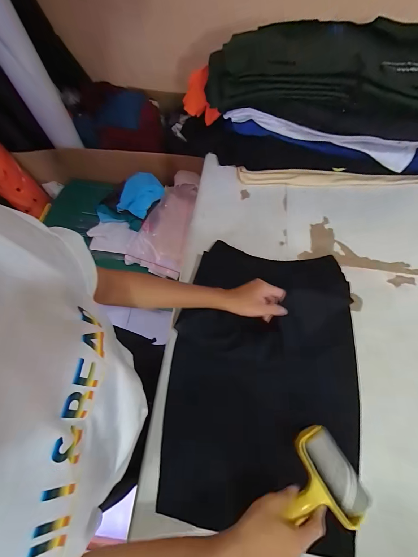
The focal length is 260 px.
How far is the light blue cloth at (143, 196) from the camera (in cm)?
97.3
